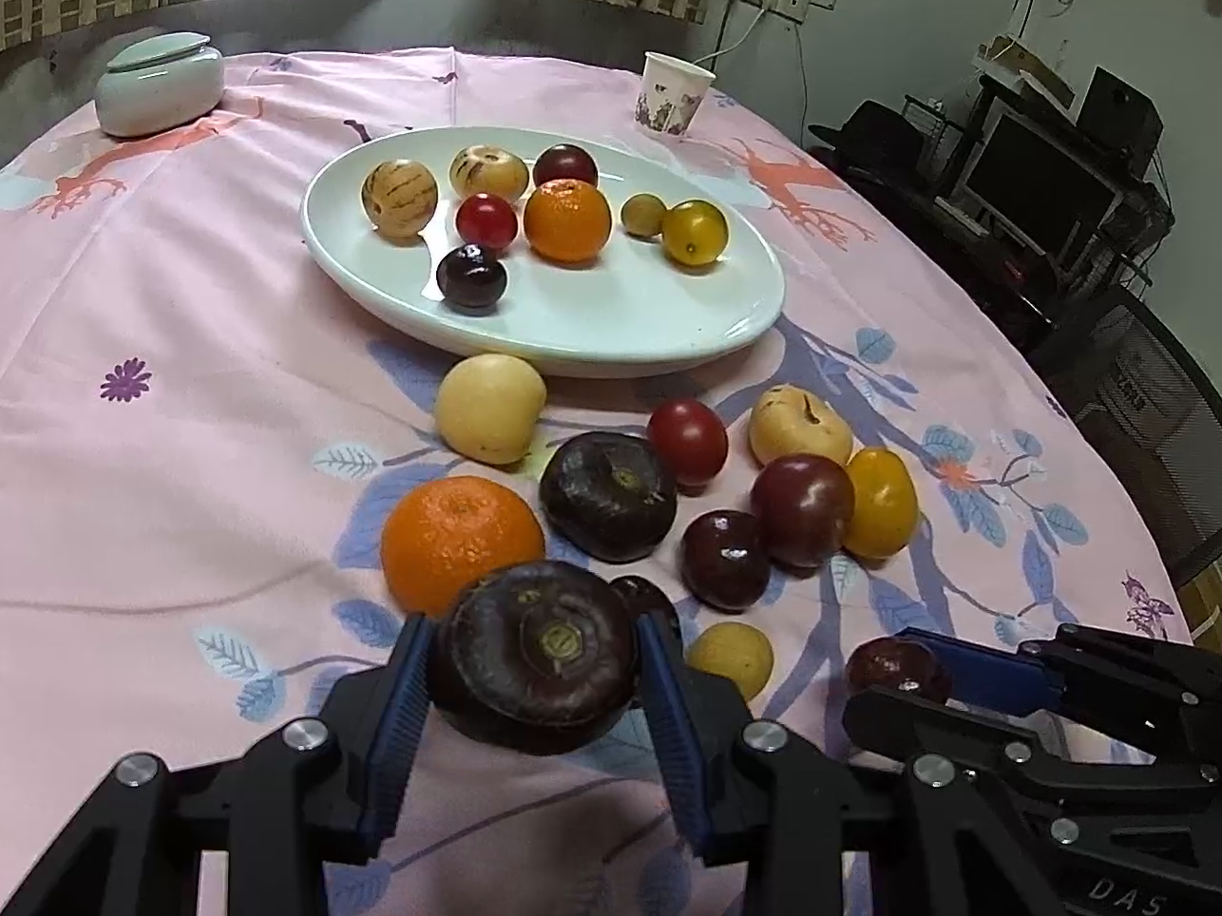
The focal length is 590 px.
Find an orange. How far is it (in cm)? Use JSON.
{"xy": [458, 539], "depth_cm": 14.9}
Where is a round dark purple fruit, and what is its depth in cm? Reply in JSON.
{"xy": [537, 677], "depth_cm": 10.4}
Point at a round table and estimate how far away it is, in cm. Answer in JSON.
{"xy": [59, 406], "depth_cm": 18.8}
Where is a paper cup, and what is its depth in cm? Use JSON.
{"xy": [675, 92], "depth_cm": 46.1}
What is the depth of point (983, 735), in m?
0.097
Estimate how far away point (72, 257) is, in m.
0.253
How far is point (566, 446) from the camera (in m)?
0.193
